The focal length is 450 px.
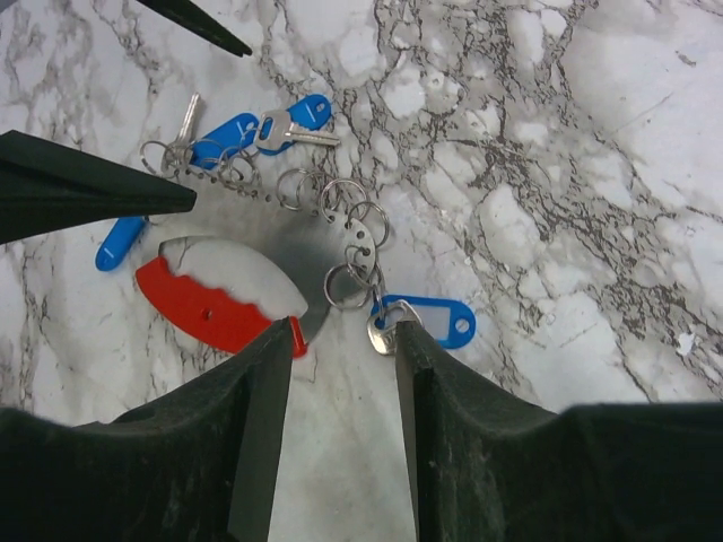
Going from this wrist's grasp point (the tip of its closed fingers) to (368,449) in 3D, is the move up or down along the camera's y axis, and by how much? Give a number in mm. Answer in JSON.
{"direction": "down", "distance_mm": 62}

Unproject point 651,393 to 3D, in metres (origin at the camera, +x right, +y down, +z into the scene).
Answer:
(0.113, 0.047, 0.173)

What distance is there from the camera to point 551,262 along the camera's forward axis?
195 millimetres

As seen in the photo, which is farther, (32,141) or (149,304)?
(149,304)

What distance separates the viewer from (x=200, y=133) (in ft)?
0.90

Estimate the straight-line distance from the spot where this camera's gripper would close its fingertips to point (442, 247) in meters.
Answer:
0.08

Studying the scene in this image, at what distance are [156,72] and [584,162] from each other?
10.76 inches

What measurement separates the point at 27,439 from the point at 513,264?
0.19 metres

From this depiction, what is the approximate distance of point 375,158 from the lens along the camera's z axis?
233 mm

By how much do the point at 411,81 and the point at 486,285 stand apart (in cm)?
11.7

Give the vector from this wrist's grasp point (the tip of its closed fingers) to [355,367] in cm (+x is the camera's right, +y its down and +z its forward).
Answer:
(0.3, 2.7, 6.2)

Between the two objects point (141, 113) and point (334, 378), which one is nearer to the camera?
point (334, 378)

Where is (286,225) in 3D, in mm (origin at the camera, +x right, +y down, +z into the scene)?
(-41, -26, 239)

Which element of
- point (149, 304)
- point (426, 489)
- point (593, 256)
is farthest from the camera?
point (149, 304)

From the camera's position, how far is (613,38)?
20.9 cm

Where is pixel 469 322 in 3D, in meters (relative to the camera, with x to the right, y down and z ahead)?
(0.047, 0.022, 0.199)

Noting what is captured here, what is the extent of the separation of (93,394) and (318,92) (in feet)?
0.71

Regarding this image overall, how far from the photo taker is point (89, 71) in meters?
0.32

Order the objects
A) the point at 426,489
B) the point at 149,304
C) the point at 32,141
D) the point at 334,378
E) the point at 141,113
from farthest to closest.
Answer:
1. the point at 141,113
2. the point at 149,304
3. the point at 334,378
4. the point at 32,141
5. the point at 426,489

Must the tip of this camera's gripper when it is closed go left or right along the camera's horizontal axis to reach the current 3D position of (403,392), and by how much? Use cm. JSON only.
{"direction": "right", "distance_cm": 1.8}

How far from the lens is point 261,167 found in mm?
254

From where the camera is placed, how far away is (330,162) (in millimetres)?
241

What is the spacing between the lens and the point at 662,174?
0.19 metres

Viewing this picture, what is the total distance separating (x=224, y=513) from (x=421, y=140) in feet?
0.64

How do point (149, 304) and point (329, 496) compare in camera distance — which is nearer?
point (329, 496)

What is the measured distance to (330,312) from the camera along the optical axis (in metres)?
0.22

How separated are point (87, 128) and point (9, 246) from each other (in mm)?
98
